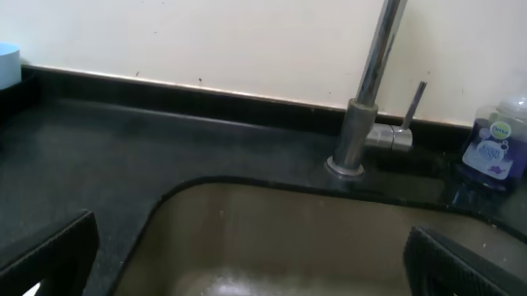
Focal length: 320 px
Is the blue soap bottle near (x=499, y=145) still farther away than 10 cm along the line the tool tip is pointing?
Yes.
Sideways move to line up with the blue soap bottle near (x=499, y=145), please. Give it in centimetres. Use signs: + is right.
+26.0
Measure how far the faucet near (x=379, y=73) is from the gripper's fingertips. Give it in centimetres.
26.7
